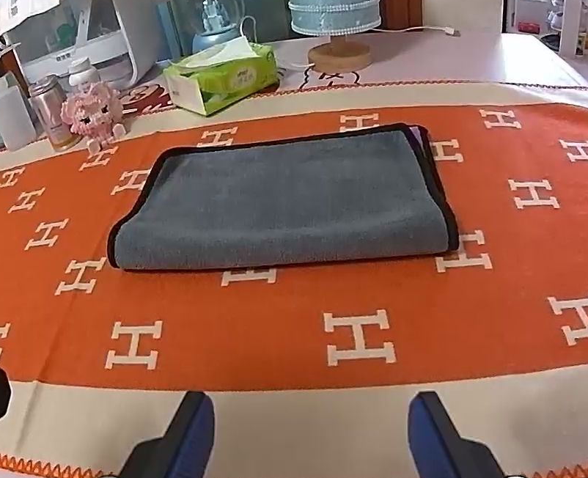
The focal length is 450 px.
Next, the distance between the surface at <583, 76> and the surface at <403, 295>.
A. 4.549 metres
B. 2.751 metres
B.
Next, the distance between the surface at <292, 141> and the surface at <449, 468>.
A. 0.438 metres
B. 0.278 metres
A.
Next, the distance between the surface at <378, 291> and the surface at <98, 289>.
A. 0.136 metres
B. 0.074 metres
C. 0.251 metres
C.
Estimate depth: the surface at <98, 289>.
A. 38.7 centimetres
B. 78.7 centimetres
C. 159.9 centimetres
A.
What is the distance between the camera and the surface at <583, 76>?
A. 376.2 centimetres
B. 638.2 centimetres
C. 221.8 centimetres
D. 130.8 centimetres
C.
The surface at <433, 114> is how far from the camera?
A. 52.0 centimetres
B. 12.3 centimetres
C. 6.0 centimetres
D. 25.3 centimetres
A.
